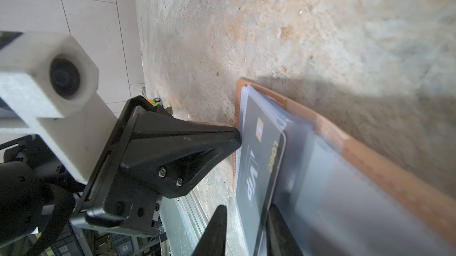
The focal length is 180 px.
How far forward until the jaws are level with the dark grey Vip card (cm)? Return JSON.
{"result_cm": 2.7}

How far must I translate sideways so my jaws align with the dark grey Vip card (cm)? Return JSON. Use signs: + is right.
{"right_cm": 1.1}

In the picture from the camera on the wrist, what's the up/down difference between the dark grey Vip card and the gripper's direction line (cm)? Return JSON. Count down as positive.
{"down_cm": -2.6}

